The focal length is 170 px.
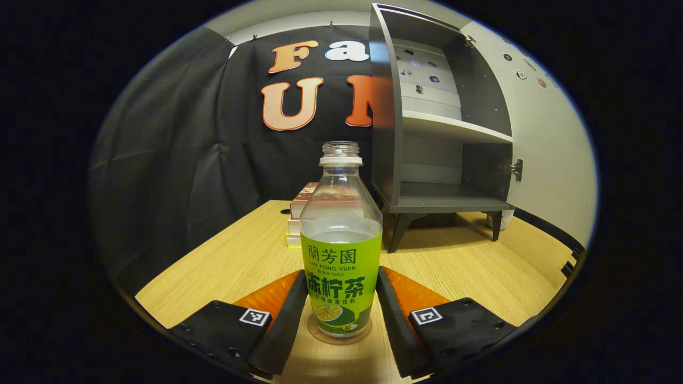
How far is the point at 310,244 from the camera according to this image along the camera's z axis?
0.106 metres

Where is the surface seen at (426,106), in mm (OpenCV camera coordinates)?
(329, -379, 507)

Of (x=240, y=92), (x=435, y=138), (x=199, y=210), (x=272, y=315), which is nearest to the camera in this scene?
(x=272, y=315)

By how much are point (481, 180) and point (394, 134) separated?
0.394m

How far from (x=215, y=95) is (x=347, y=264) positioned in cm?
107.3

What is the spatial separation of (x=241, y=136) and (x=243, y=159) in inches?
5.71

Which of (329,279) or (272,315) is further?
(329,279)

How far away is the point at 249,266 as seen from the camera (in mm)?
295

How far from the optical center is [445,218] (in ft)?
1.692

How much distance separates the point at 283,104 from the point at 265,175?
1.355 ft

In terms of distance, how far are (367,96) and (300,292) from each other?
2.611 feet

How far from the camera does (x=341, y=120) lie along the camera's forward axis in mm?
689

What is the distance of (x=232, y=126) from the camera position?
715mm

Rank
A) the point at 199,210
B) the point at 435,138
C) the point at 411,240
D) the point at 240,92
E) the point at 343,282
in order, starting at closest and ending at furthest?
the point at 343,282 → the point at 411,240 → the point at 435,138 → the point at 199,210 → the point at 240,92

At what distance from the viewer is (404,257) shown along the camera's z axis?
335 millimetres

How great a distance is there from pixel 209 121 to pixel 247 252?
0.772m

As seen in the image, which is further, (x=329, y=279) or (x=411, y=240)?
(x=411, y=240)

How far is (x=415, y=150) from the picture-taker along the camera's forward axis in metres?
0.527

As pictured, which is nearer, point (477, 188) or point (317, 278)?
point (317, 278)

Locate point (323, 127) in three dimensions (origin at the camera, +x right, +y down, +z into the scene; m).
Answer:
(-0.076, -0.341, 0.708)

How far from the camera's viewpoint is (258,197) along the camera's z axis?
2.880ft

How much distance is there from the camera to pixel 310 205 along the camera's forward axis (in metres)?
0.117

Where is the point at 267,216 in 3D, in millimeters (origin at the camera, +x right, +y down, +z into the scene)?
(-266, 93, 578)
